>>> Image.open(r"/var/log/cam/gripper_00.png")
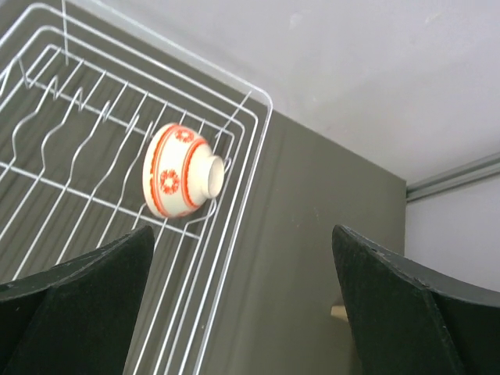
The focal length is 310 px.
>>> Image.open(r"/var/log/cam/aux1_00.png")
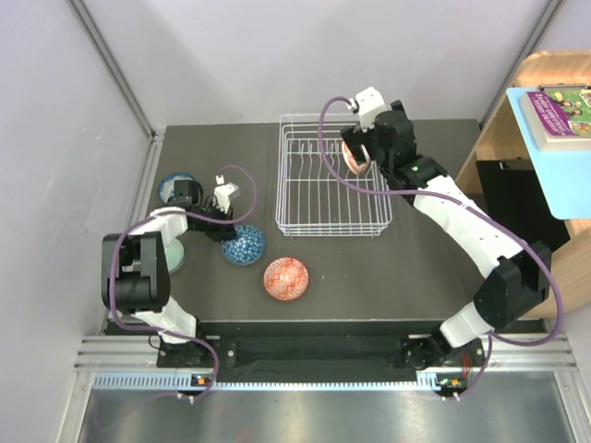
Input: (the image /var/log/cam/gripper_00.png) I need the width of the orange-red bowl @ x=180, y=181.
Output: roughly 9.2 centimetres
